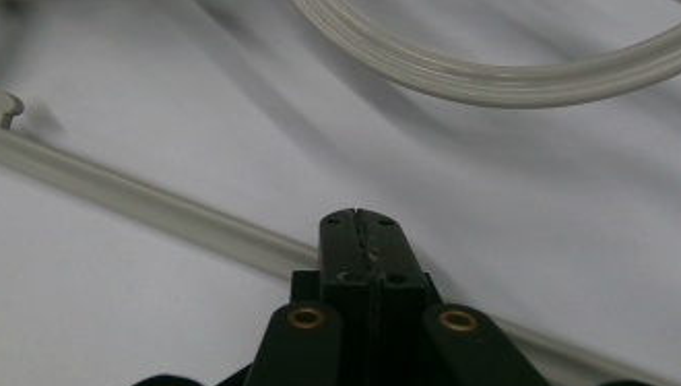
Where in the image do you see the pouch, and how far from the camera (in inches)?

Not in this picture.

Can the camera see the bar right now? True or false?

True.

